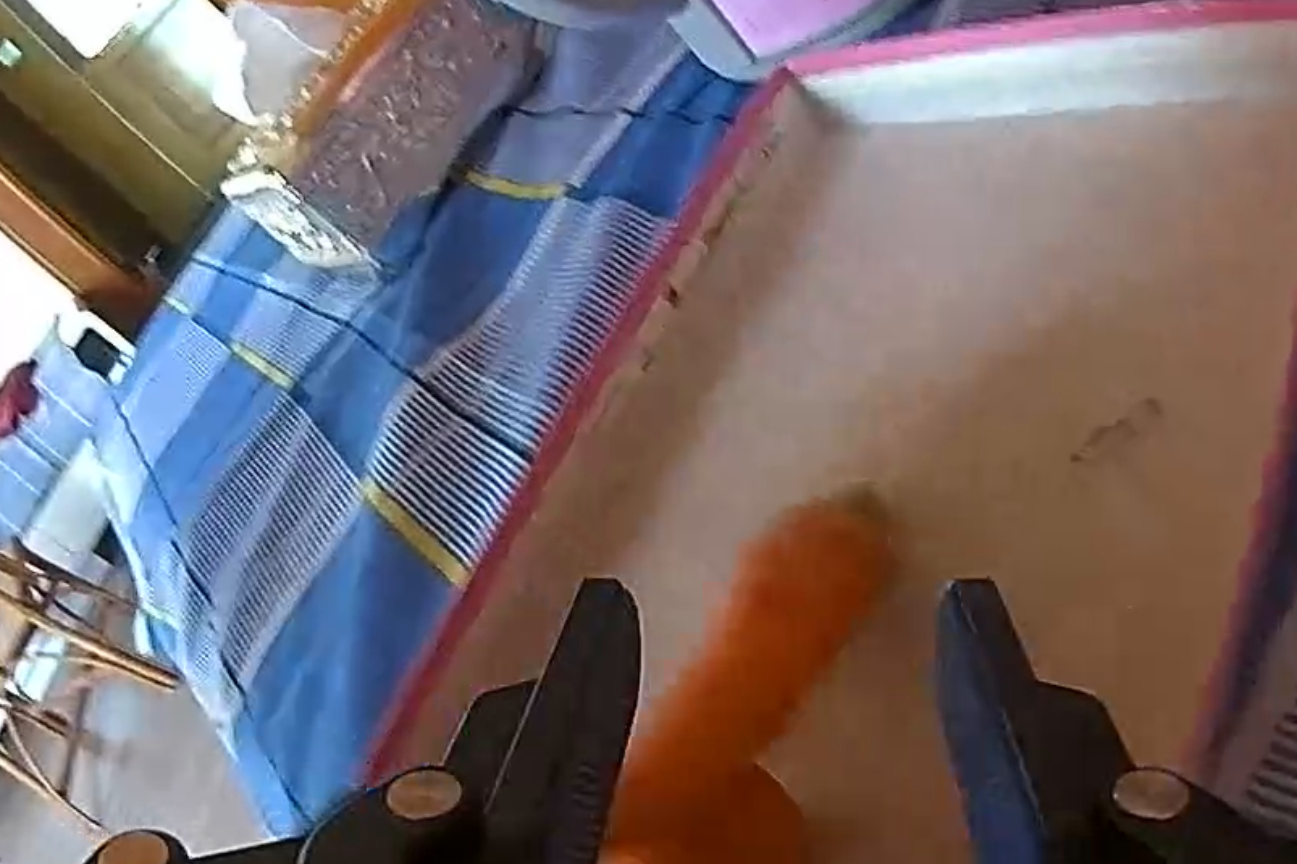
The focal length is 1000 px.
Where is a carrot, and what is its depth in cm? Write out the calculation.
Location: (758, 664)
Edges: (707, 640), (796, 707)
Span in the image = √((796 − 707)² + (707 − 640)²) = 111 px
Real span ≈ 2.3 cm
Distance = focal length × real span ÷ span in the image = 1000 × 2.3 ÷ 111 = 20.7 cm
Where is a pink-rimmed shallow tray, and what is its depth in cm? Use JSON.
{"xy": [1052, 37], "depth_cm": 26.4}
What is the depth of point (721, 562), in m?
0.25
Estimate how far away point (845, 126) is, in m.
0.33
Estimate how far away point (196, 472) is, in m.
0.52
